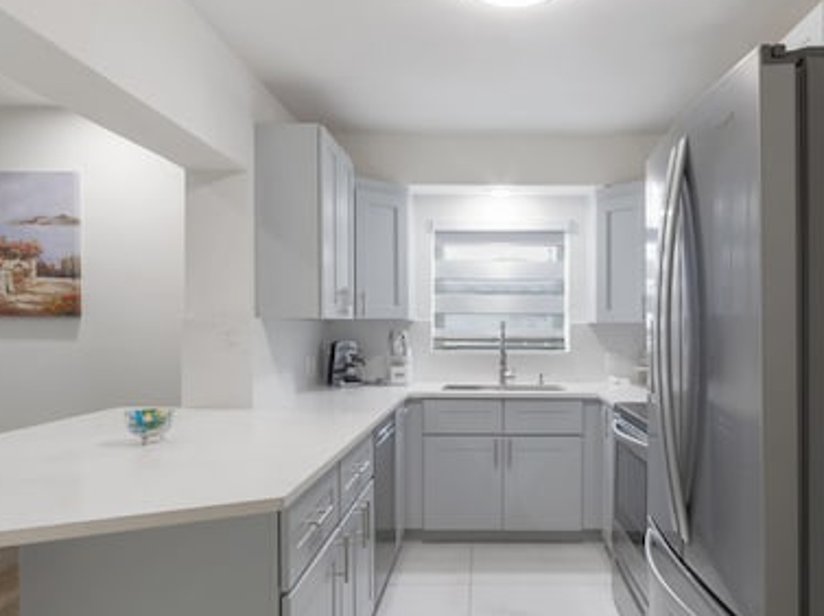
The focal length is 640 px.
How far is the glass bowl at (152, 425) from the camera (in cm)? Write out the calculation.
Opposite edges: (126, 420), (172, 420)
Real size ≈ 15.7 cm
Size in the image = 172 − 126 = 46 px
Depth = focal length × real size ÷ size in the image = 640 × 15.7 ÷ 46 = 218.4 cm
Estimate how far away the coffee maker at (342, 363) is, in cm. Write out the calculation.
Opposite edges: (342, 339), (342, 385)
Real size ≈ 29.6 cm
Size in the image = 385 − 339 = 46 px
Depth = focal length × real size ÷ size in the image = 640 × 29.6 ÷ 46 = 411.8 cm
